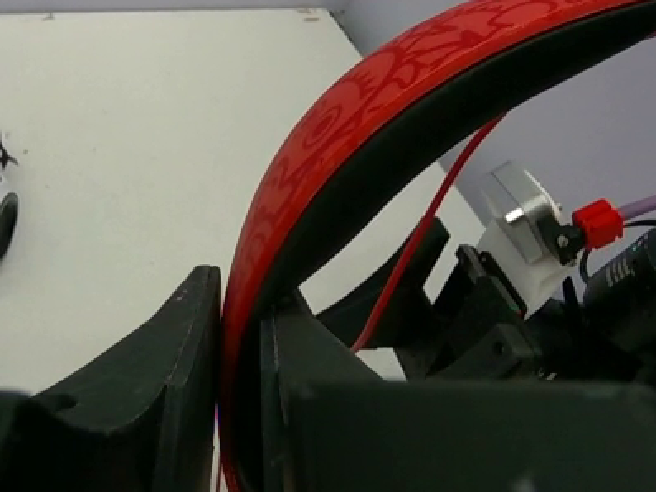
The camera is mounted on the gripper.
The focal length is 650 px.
farther item, point (33,179) vs point (617,88): Point (617,88).
measured depth of point (230,307): 115 millimeters.
point (187,235) depth from viewpoint: 653 millimeters.
point (45,9) depth from viewpoint: 733 millimeters.
sensor-to-point (461,258) distance: 399 millimeters.
point (106,184) range from camera: 642 millimeters.
point (106,184) → point (461,258) length: 398 millimeters.
